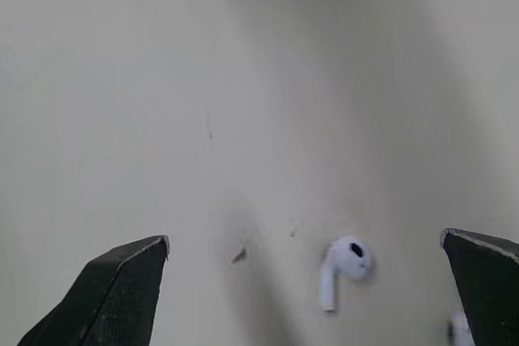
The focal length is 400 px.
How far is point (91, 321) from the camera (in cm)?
6.2
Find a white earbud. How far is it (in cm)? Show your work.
Position in the image: (348, 257)
Endpoints: (319, 293), (363, 243)
Size in pixels = √((363 − 319)² + (293 − 243)²) = 67 px
Physical size ≈ 2.6 cm
Distance = focal length × physical size / size in pixels = 400 × 2.6 / 67 = 15.5 cm
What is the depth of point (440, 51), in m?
0.155
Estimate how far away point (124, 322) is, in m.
0.073
